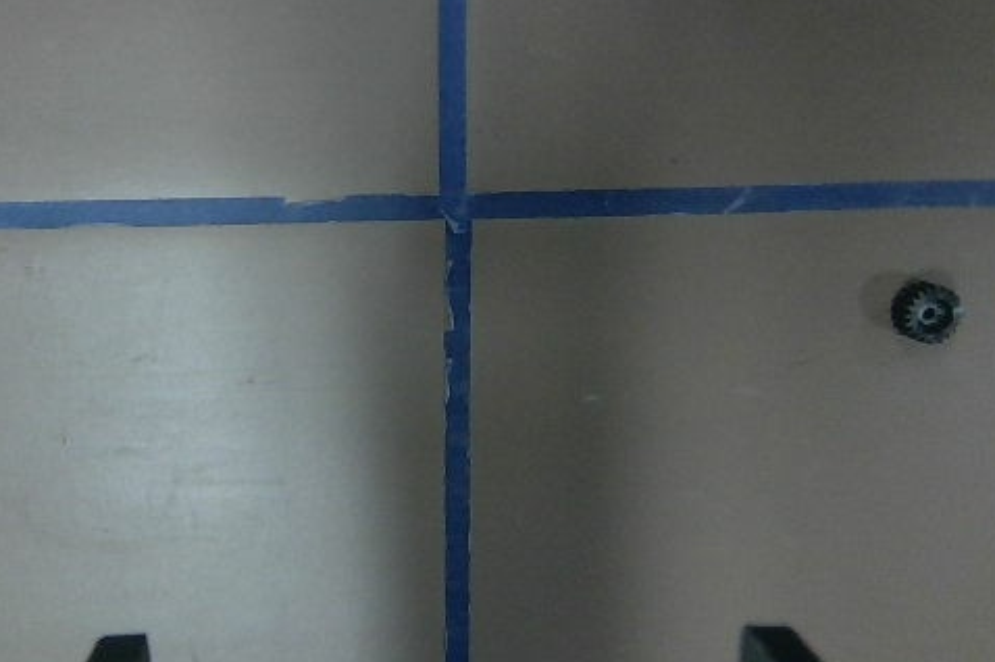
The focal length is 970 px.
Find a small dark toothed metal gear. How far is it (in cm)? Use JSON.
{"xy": [925, 309], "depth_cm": 35.8}
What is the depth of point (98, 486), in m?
0.378
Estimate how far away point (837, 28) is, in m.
0.344
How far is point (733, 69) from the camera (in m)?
0.347
